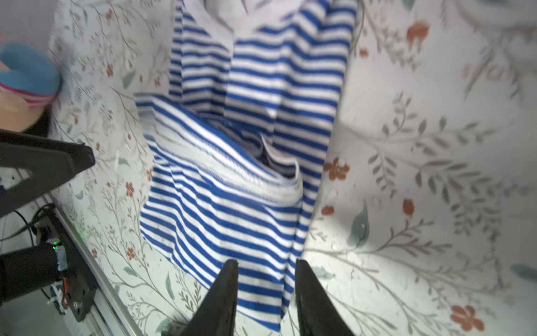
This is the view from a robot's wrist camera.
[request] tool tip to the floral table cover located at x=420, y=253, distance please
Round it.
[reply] Roughly 4 in.
